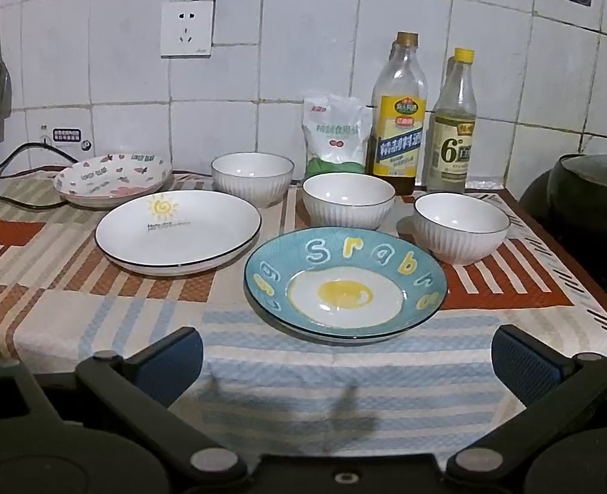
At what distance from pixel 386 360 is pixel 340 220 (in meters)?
0.205

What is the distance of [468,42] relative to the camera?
0.657m

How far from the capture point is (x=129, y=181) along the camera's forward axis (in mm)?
704

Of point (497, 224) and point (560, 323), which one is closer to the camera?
point (560, 323)

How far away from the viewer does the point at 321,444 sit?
1.370 feet

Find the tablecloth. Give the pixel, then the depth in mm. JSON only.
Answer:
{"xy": [291, 390], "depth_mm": 382}

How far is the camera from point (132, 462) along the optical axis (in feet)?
0.184

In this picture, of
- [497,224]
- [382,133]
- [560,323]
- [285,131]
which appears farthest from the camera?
[285,131]

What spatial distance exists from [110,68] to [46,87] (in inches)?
5.55

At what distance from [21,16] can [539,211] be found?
99.8 cm

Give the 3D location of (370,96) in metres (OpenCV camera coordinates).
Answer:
(0.108, -0.248, 0.707)

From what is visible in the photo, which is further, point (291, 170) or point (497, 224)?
point (291, 170)

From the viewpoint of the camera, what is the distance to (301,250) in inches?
19.82

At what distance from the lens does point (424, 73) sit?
0.686 meters

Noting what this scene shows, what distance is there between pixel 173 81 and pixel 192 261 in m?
0.379

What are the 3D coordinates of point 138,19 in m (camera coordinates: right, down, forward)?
(-0.282, -0.371, 0.640)

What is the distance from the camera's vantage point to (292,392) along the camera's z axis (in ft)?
1.258

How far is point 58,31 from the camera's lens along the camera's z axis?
0.641 meters
